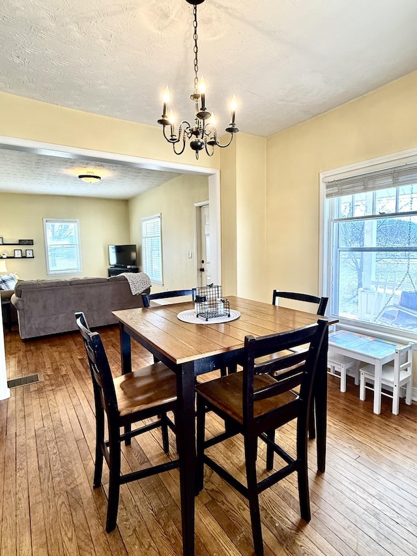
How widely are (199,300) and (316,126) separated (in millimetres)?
2449

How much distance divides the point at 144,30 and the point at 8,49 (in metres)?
0.99

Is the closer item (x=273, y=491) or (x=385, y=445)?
(x=273, y=491)

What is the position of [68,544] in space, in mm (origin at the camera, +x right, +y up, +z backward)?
(-636, -1207, -1329)

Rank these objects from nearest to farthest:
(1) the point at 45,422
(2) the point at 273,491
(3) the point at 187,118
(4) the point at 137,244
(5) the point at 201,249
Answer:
(2) the point at 273,491
(1) the point at 45,422
(3) the point at 187,118
(5) the point at 201,249
(4) the point at 137,244

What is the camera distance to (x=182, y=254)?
5.97 meters

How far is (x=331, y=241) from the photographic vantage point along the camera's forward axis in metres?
3.16

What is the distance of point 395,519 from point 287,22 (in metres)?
2.81

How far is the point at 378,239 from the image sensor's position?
2.77 meters

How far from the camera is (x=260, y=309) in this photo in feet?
6.86

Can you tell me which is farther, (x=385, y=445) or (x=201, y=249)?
(x=201, y=249)

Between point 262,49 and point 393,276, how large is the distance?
214 cm

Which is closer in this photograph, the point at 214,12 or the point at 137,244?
the point at 214,12

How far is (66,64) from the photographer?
218 cm

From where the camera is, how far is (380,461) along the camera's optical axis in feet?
5.94

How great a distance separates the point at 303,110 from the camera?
9.86 ft

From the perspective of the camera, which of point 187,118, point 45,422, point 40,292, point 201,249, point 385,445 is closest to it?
point 385,445

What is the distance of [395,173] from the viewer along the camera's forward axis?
8.33 feet

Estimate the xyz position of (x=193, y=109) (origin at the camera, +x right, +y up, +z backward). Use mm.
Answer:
(-147, 1697, -2949)

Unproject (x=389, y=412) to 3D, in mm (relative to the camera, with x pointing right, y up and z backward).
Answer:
(1449, -1072, -2342)

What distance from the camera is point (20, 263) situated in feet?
23.4

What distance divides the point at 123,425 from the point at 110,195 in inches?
287

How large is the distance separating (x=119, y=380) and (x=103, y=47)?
7.21ft
